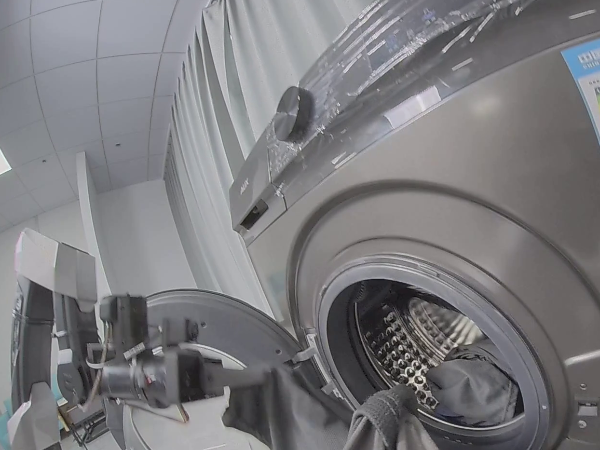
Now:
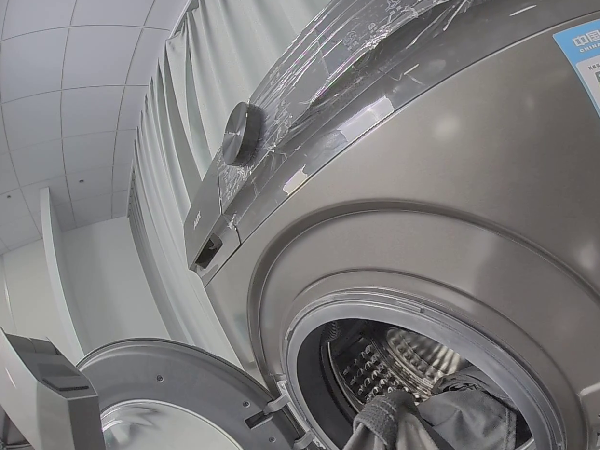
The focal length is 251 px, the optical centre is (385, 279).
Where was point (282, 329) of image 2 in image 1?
[317, 286]
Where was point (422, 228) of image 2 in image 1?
[443, 207]
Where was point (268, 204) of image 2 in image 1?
[314, 176]
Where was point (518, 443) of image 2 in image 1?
[515, 414]
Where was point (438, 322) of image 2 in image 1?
[451, 286]
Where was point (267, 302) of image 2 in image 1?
[305, 262]
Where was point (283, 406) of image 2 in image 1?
[310, 357]
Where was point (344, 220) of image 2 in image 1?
[380, 195]
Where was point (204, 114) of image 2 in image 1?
[243, 83]
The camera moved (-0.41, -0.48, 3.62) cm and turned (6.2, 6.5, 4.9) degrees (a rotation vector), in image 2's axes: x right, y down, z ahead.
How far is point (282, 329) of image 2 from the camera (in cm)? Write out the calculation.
Same point in image 1: (317, 286)
Lens distortion: small
Without the rotation = (317, 286) rotated by (-6.2, -6.5, -4.9) degrees = (287, 322)
Parallax in y = 322 - 329 = -7 px, too small to triangulate
Depth: about 28.9 cm
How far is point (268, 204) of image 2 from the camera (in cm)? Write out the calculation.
Same point in image 1: (314, 176)
Lens distortion: too large to triangulate
Depth: about 20.7 cm
